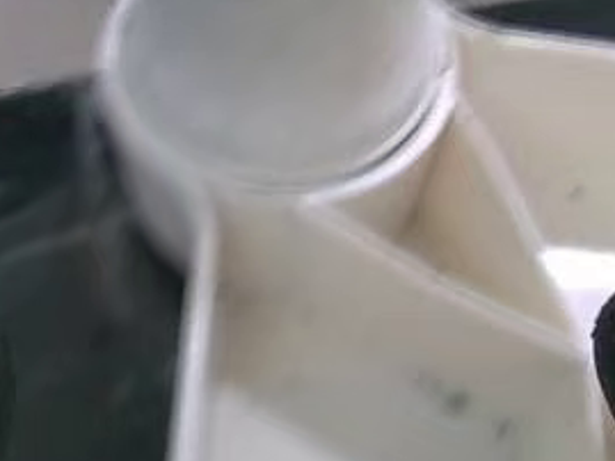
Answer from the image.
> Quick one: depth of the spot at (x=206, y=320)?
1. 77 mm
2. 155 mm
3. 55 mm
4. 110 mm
2. 155 mm
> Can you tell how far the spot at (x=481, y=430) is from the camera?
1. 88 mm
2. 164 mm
2. 164 mm
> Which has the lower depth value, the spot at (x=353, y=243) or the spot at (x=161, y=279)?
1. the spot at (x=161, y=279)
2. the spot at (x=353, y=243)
2. the spot at (x=353, y=243)
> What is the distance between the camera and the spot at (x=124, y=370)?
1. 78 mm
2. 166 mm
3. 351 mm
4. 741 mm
2. 166 mm
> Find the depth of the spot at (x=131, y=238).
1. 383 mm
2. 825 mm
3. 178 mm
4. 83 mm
3. 178 mm
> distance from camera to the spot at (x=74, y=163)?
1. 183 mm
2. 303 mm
1. 183 mm
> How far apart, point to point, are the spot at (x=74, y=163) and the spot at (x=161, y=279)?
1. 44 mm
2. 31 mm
2. 31 mm
